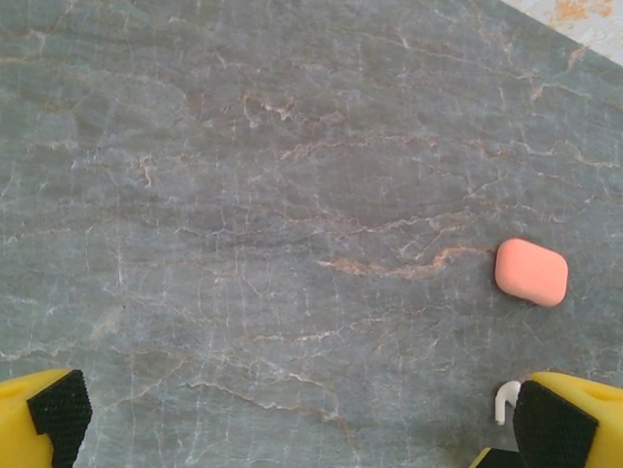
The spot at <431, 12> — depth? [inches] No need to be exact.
~16 in
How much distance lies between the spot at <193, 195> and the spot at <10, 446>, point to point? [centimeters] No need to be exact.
~24 cm
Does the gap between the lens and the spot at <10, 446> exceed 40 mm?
yes
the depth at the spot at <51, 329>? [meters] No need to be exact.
~0.25 m
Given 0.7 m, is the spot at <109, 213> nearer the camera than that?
yes
